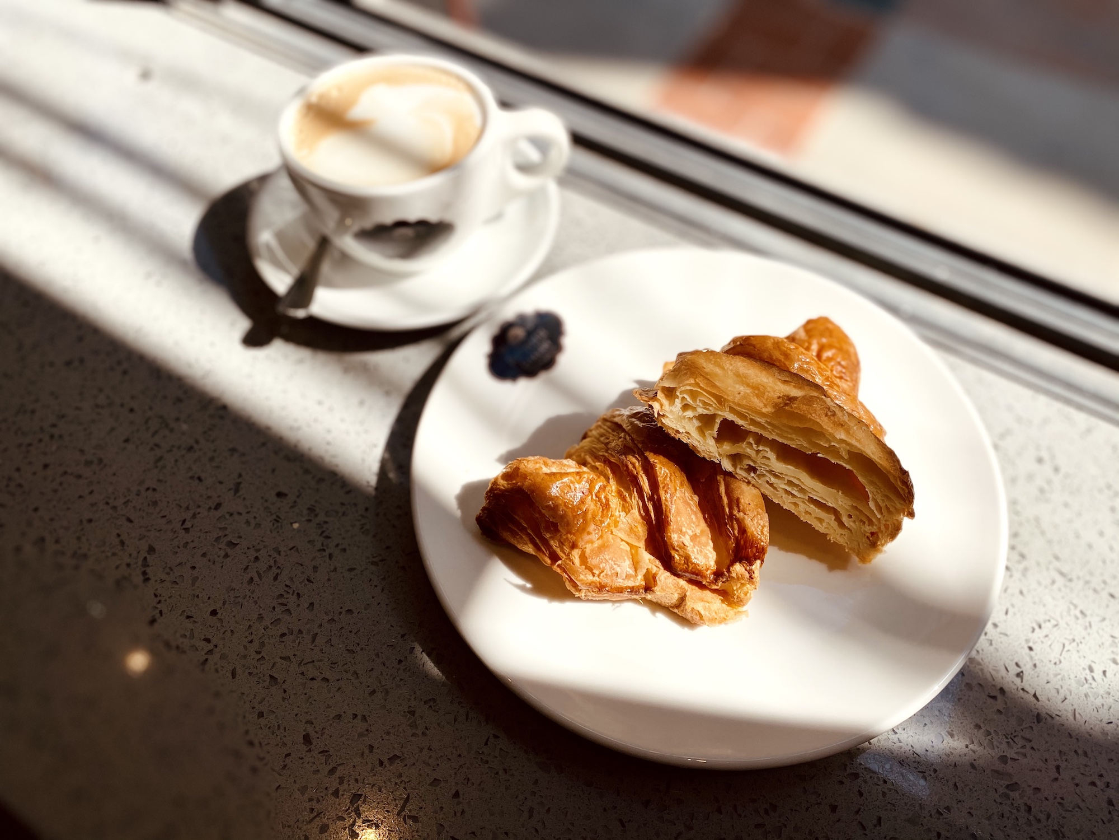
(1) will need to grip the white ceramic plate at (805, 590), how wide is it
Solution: 8.2 inches or so.
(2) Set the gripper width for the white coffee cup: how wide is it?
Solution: Close to 3.6 inches.
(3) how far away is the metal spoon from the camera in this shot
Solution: That's 17.5 inches.
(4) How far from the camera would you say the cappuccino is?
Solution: That's 17.5 inches.
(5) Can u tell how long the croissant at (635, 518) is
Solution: 3.8 inches.
